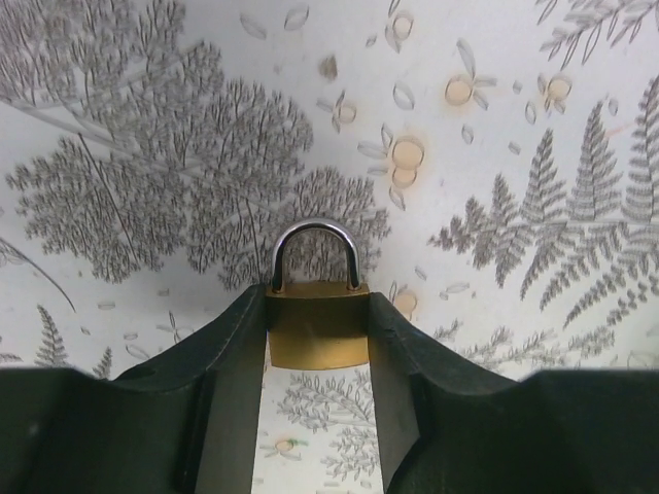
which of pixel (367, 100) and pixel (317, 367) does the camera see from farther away Pixel (317, 367)
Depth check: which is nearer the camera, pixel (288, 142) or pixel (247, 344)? Pixel (247, 344)
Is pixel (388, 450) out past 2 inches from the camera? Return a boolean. True
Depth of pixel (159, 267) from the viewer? 5.5 inches
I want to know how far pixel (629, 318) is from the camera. 7.1 inches
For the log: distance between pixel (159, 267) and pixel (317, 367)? 2.6 inches
